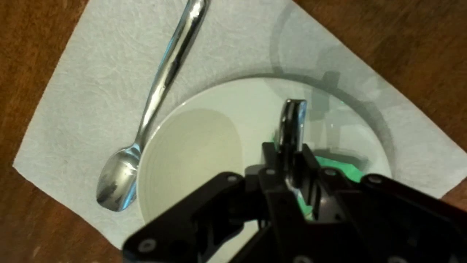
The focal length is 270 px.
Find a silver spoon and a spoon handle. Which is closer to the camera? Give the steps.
Silver spoon: pixel (115, 194), depth ~ 25.2 cm
Spoon handle: pixel (184, 37), depth ~ 21.5 cm
Depths: 21.5 < 25.2
Closer: spoon handle
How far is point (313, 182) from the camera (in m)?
0.13
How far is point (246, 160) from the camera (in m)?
0.24
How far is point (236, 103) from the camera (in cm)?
21.6
